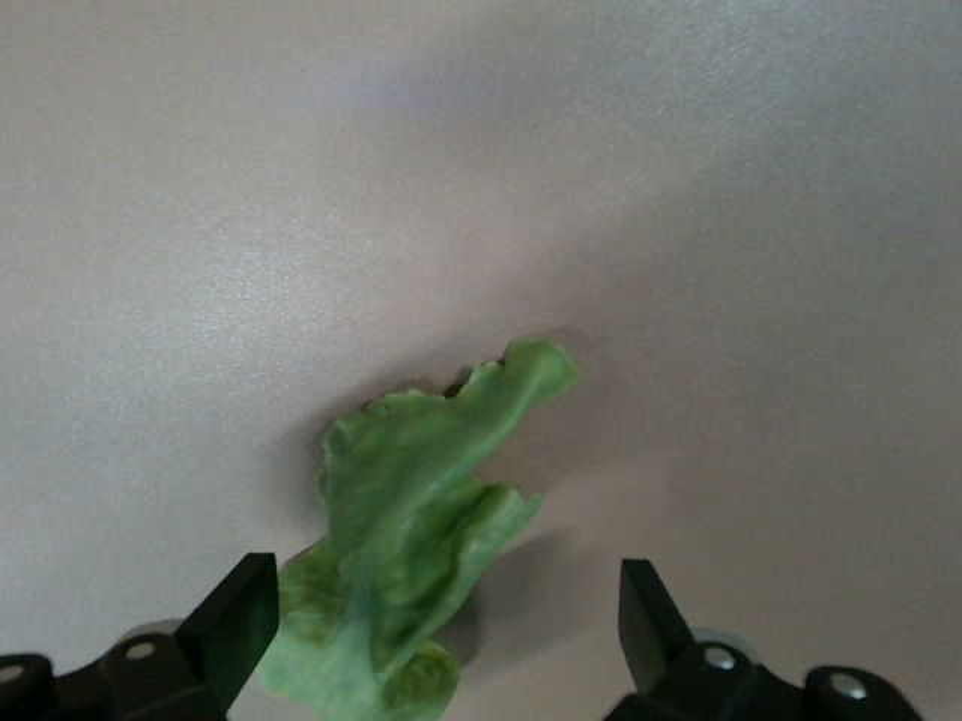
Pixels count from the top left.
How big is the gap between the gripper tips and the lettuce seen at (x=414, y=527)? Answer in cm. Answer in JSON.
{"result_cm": 3.1}
